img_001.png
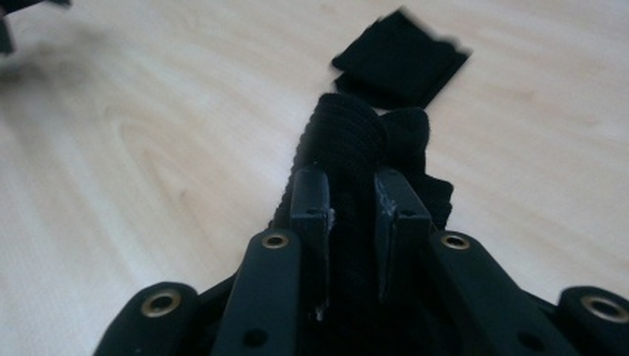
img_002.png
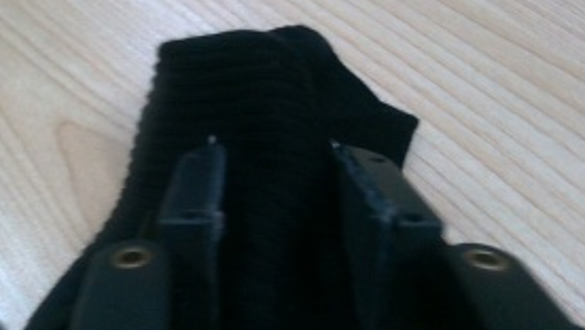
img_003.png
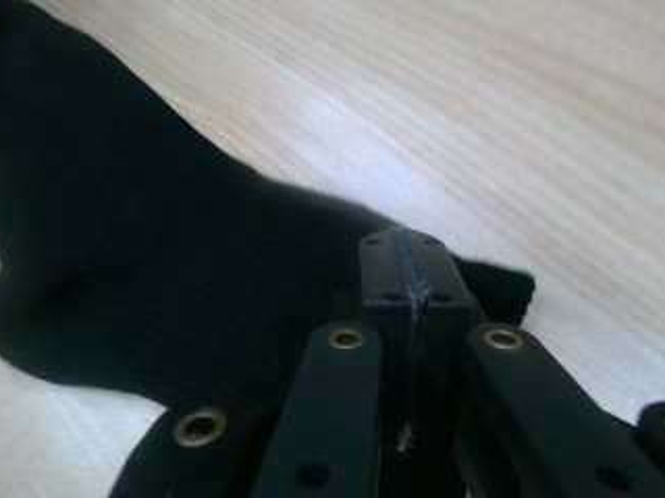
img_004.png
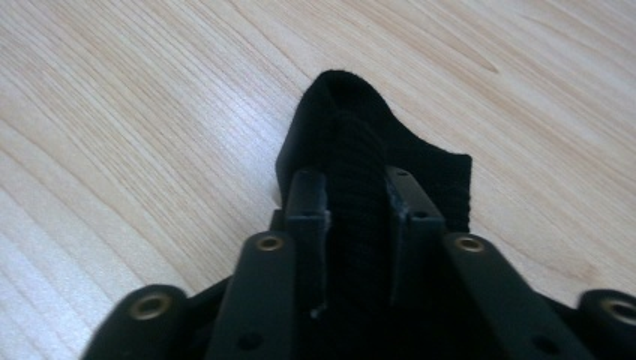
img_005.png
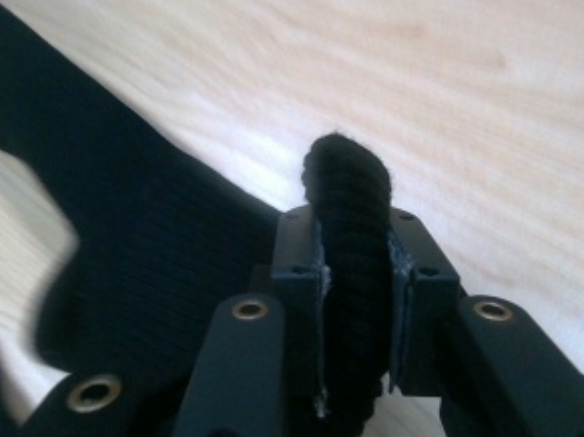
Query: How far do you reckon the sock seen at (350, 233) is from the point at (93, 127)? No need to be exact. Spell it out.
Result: fourteen centimetres
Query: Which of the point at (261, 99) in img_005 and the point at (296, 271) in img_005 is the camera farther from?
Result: the point at (261, 99) in img_005
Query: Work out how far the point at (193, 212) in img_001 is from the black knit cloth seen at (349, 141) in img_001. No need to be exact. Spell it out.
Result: thirteen centimetres
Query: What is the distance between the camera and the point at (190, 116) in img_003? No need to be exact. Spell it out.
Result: seventeen centimetres
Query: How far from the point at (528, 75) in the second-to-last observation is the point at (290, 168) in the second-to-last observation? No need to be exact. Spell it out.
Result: thirteen centimetres
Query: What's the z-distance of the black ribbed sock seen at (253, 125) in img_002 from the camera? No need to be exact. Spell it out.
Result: nine centimetres
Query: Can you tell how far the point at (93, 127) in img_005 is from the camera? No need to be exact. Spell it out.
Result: eighteen centimetres
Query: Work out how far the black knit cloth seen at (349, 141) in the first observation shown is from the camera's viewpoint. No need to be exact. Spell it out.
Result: ten centimetres
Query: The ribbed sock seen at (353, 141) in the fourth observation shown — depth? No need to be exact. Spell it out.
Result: nine centimetres
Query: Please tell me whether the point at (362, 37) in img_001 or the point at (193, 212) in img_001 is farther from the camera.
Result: the point at (362, 37) in img_001
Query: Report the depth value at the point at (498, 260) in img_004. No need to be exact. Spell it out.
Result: six centimetres
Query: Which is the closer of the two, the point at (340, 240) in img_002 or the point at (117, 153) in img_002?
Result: the point at (340, 240) in img_002
